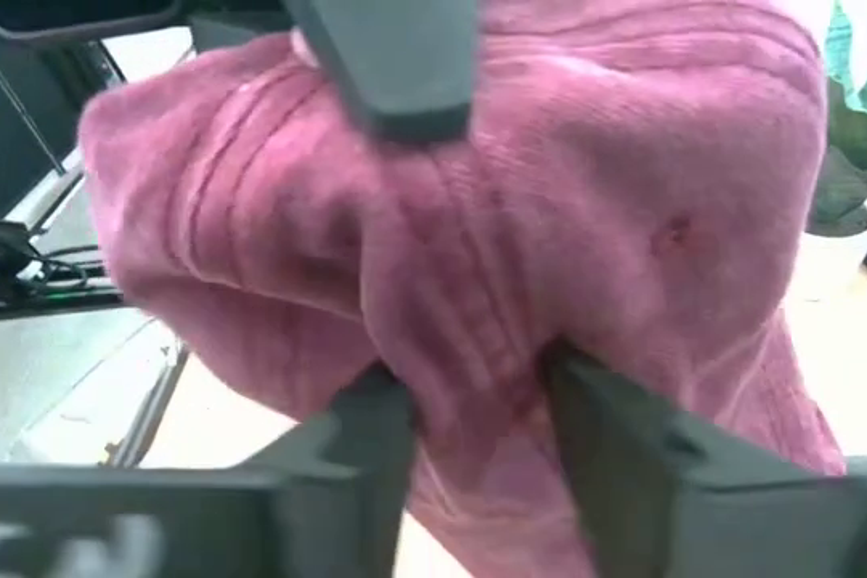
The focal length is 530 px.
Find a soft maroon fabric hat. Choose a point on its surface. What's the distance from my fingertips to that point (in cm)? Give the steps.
Where the fingertips would meet: pixel (480, 377), depth ≈ 10.9 cm
Soft maroon fabric hat: pixel (326, 249), depth ≈ 8.5 cm
Forward = object depth − fingertip depth = 8.5 − 10.9 = -2.4 cm
Right of the fingertips ≈ -2.7 cm
Down from the fingertips ≈ -2.5 cm
Straight-line distance = √(forward² + right² + down²) = √((-2.4)² + (-2.7)² + (-2.5)²) = 4.4 cm
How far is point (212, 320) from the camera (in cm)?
10.4
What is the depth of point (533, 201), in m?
0.08
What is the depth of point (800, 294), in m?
0.51
